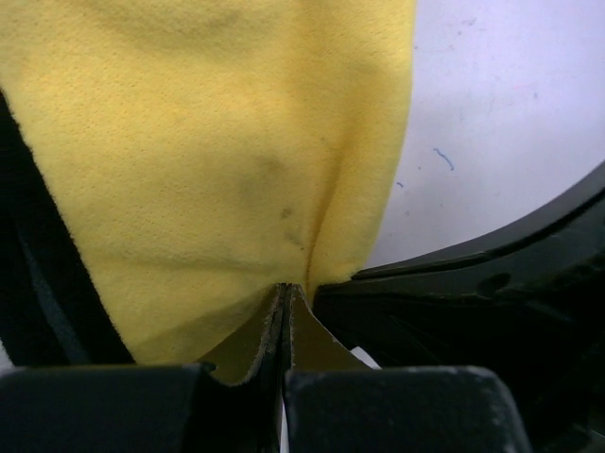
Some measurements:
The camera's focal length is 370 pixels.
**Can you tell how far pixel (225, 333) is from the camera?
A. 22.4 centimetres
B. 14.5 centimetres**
B.

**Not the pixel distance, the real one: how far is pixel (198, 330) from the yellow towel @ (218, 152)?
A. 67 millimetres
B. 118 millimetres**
A.

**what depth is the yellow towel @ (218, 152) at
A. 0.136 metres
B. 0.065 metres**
A.

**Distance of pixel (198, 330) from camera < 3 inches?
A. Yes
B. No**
B.

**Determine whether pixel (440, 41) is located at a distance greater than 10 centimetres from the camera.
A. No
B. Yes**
B.

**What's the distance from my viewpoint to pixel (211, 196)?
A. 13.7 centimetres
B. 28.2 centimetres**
A.

